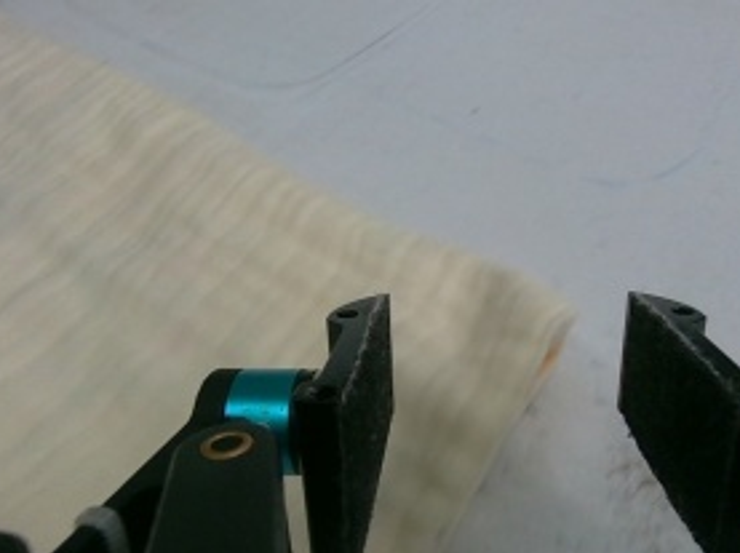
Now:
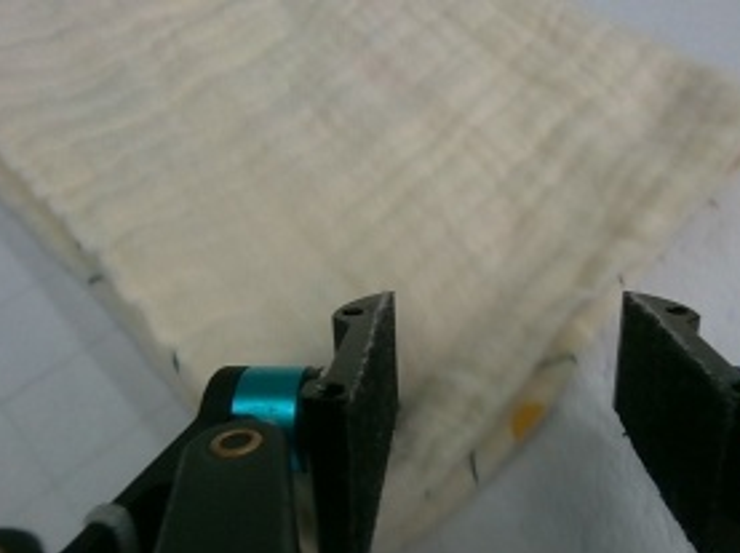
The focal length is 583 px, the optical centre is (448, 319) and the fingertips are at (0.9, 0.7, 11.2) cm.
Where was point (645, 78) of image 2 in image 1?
[451, 289]
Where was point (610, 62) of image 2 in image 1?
[416, 280]
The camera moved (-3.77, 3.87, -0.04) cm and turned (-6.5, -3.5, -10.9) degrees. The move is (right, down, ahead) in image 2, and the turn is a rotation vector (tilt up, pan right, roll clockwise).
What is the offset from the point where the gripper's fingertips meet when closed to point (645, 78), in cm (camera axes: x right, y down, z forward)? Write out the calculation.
In image 1: (451, 289)
Lens distortion: small
With the camera's turn undone = (451, 289) rotated by (6.5, 3.5, 10.9) degrees = (499, 227)
Disparity in y = 227 - 78 = 149 px
Pixels from centre = 227 - 319 = -92 px
Depth = (focal length × move down - pixels from centre × move ahead) / disparity = (583 × 3.87 - (-92) × (-0.04)) / 149 = (2256.21 - 3.68) / 149 = 2252.53 / 149 = 15.1 cm
Right of the camera = (x - centre x) × depth / focal length = (645 - 448) × 15.1 / 583 = 5.1 cm
Down from the camera = (y - centre y) × depth / focal length = (78 - 319) × 15.1 / 583 = -6.2 cm
Offset = (right, down, depth) - fingertips = (5.1, -6.2, 15.1) - (0.9, 0.7, 11.2) = (4.2, -6.9, 3.9) cm
Would closing now pinch that exact spot? no
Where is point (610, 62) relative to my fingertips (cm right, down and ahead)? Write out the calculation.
In image 1: (416, 280)
Lens distortion: small
With the camera's turn undone = (416, 280) rotated by (6.5, 3.5, 10.9) degrees = (466, 211)
Disparity in y = 211 - 62 = 149 px
Pixels from centre = 211 - 319 = -108 px
Depth = (focal length × move down - pixels from centre × move ahead) / disparity = (583 × 3.87 - (-108) × (-0.04)) / 149 = (2256.21 - 4.32) / 149 = 2251.89 / 149 = 15.1 cm
Right of the camera = (x - centre x) × depth / focal length = (610 - 448) × 15.1 / 583 = 4.2 cm
Down from the camera = (y - centre y) × depth / focal length = (62 - 319) × 15.1 / 583 = -6.7 cm
Offset = (right, down, depth) - fingertips = (4.2, -6.7, 15.1) - (0.9, 0.7, 11.2) = (3.3, -7.4, 3.9) cm
Would closing now pinch that exact spot? no
